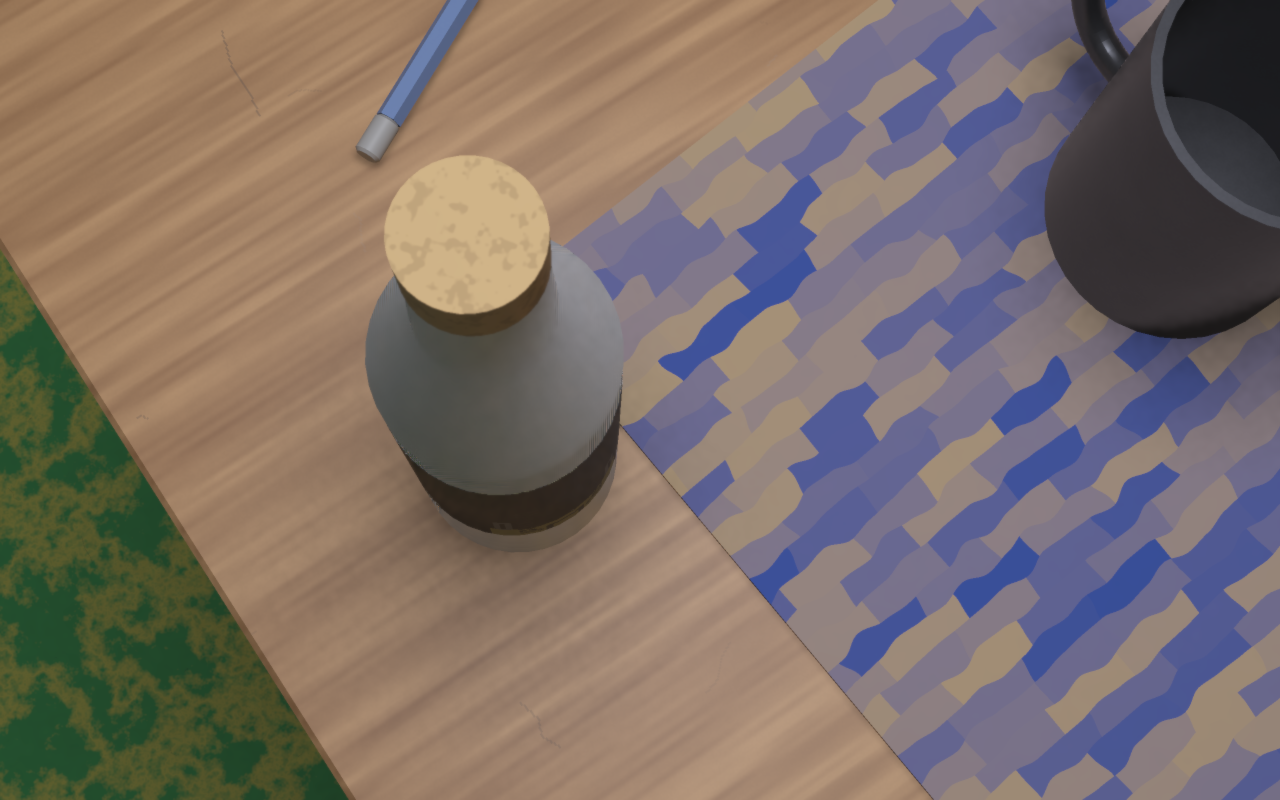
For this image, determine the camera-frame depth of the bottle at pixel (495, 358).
About 14.2 inches.
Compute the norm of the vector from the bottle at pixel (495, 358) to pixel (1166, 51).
About 10.6 inches.
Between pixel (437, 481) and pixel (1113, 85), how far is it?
About 8.7 inches.
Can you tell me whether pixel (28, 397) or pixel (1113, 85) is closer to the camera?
Pixel (1113, 85).
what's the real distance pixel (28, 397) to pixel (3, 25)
About 39.0 inches.
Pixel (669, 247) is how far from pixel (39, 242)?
About 7.8 inches.
